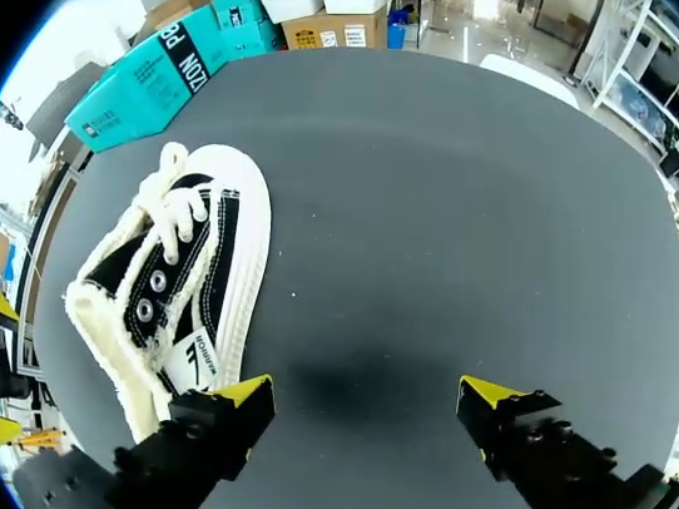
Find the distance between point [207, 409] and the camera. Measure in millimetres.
It's 60 millimetres away.
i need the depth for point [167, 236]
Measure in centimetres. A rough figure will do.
It's roughly 12 centimetres from the lens.
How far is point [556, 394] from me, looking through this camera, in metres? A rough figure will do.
It's about 0.13 metres away.
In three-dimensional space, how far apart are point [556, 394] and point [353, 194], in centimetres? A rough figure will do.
About 23 centimetres apart.
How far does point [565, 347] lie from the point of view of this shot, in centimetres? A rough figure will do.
It's about 14 centimetres away.
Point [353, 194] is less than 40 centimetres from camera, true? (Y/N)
Y.
